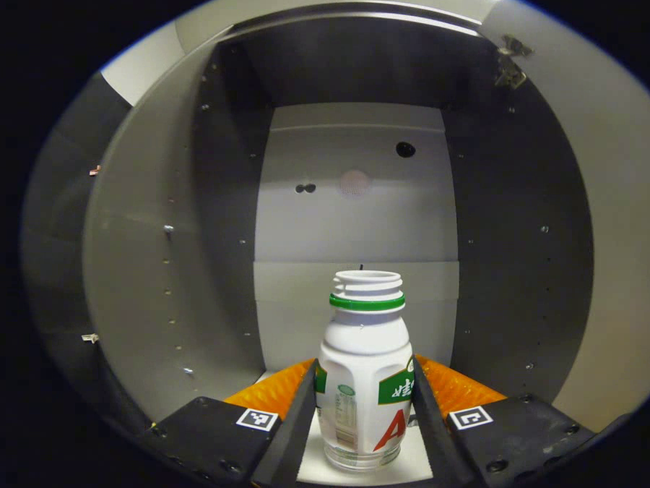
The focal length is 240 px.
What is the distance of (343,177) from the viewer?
38.9 cm

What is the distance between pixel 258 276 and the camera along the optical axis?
0.384m

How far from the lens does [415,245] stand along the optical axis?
0.359 m

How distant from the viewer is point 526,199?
16.7 centimetres

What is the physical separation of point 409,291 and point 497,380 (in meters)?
0.215

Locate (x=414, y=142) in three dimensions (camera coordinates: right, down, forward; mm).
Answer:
(163, -226, 381)

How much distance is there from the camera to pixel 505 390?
0.503ft

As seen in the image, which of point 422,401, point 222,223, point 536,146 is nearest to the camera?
point 422,401

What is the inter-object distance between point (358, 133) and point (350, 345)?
0.424 meters

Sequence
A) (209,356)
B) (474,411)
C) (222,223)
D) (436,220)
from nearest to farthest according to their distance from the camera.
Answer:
(474,411) < (209,356) < (222,223) < (436,220)

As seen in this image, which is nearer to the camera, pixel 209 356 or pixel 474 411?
pixel 474 411

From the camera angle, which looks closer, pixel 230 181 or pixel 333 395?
pixel 333 395

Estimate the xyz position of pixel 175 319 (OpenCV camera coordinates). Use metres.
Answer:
(-0.151, 0.080, 0.182)

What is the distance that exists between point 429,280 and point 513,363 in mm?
210

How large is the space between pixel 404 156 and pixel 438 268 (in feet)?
0.783

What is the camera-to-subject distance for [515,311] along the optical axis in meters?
0.179

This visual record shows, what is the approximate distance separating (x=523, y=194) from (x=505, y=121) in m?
0.111

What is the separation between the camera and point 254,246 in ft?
1.287

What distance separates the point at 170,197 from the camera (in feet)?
0.601

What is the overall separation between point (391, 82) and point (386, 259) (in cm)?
37.0

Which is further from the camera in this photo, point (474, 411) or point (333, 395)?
point (333, 395)

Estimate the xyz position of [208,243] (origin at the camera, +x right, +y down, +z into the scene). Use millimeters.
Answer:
(-143, -2, 256)

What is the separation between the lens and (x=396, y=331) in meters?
0.099
